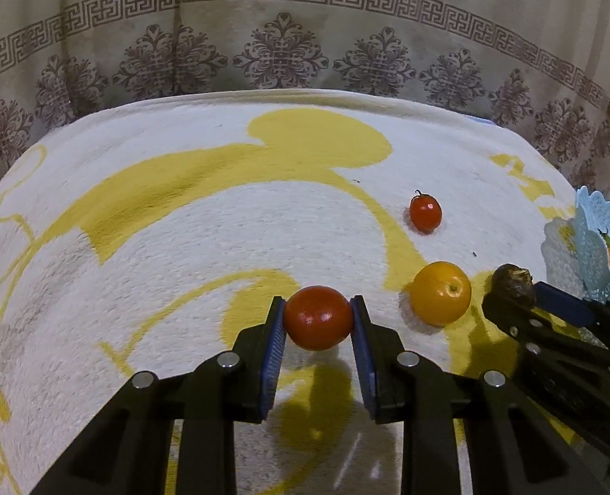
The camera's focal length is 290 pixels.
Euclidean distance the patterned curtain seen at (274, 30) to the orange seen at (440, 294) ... 395 mm
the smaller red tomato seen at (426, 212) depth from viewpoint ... 198 mm
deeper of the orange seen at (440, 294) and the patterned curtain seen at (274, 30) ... The patterned curtain
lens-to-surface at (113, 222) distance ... 174 mm
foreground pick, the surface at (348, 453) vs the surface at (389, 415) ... The surface at (389, 415)
